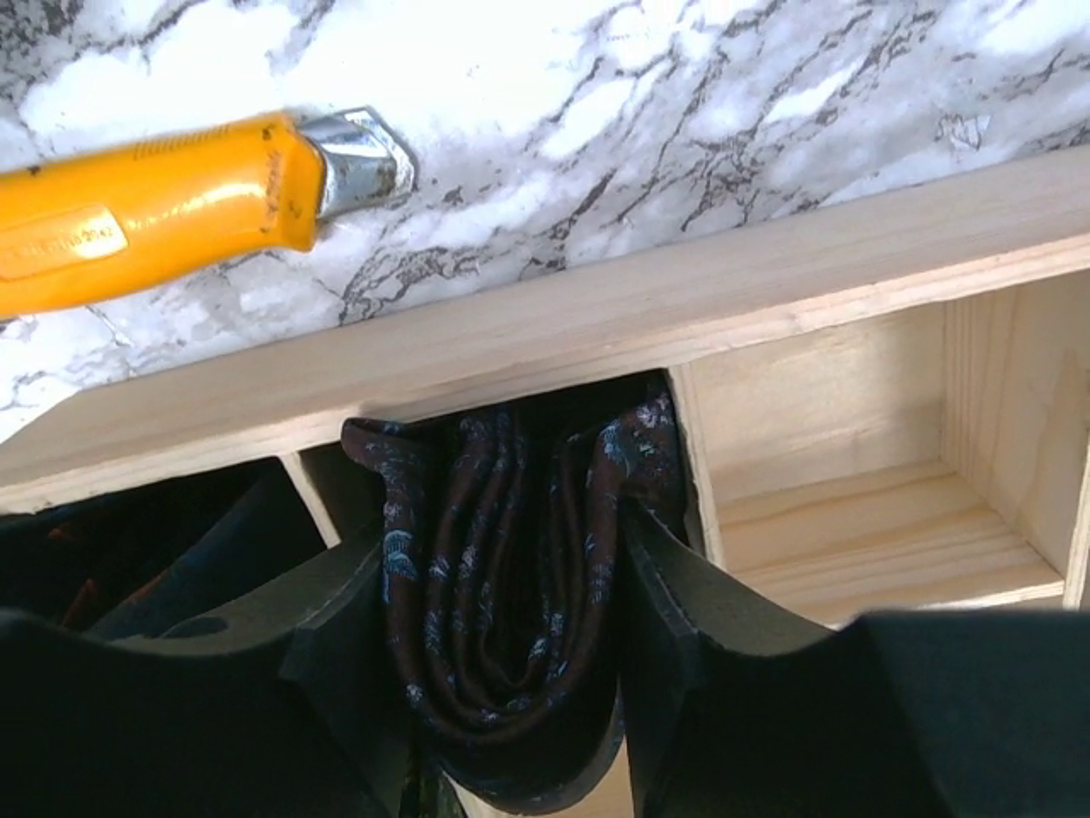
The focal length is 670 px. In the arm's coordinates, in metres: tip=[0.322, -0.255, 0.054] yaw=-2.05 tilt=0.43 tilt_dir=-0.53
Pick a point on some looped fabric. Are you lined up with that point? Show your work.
Looped fabric: at (501, 541)
Where the gripper would land: (520, 502)
Error right in the picture ≈ -0.003 m
Error up in the picture ≈ 0.010 m (measured parallel to the ground, though from here the point appears below the landing spot)
Picture right, in the arm's axes = (cos(yaw), sin(yaw)) = (cos(-2.05), sin(-2.05)) = (-0.461, -0.887)
Picture up, in the arm's axes = (-sin(yaw), cos(yaw)) = (0.887, -0.461)
Move = error right × picture right + error up × picture up = -0.003 × (-0.461, -0.887) + 0.010 × (0.887, -0.461) = (0.010, -0.002) m
Target = tip + move = (0.322, -0.255) + (0.010, -0.002) = (0.332, -0.257) m
Distance to move = √(0.010² + (-0.002)²) = 0.010 m
Lined up (within 0.02 m)? 0.010 < 0.02, so yes
